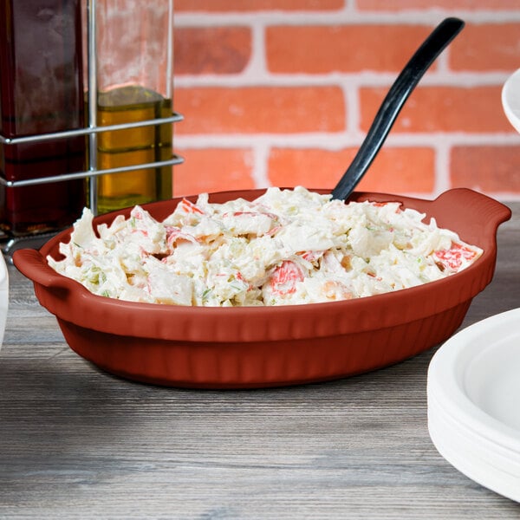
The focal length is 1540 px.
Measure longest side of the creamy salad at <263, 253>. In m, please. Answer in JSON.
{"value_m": 0.281}
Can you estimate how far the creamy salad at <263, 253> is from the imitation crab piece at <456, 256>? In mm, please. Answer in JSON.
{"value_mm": 135}
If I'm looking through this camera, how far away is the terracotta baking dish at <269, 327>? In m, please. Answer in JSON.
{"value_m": 0.910}
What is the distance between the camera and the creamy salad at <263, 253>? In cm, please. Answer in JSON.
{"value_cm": 96.6}
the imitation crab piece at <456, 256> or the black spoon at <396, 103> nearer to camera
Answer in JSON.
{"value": "imitation crab piece"}
